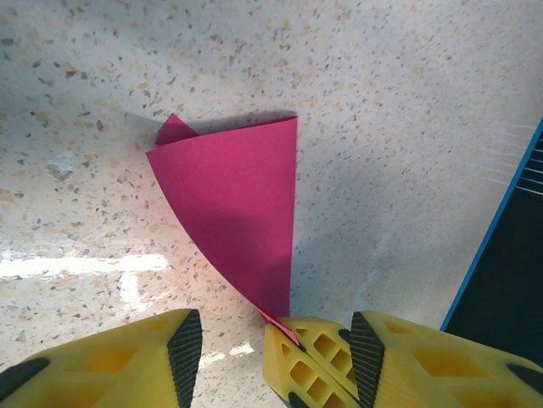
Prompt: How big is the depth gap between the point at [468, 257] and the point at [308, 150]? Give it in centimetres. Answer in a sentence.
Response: The additional distance from the camera to the point at [468, 257], beyond the point at [308, 150], is 35.8 centimetres.

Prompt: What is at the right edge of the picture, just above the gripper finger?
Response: A dark object with a blue edge

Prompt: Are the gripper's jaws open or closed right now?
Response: Open

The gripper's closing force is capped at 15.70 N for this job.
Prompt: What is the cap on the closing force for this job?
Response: 15.70 N

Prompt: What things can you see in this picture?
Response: Folded magenta paper, yellow gripper fingers, speckled surface, dark blue-edged object

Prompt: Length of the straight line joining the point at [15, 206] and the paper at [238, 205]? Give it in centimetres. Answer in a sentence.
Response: distance from the point at [15, 206] to the paper at [238, 205] is roughly 9.3 centimetres

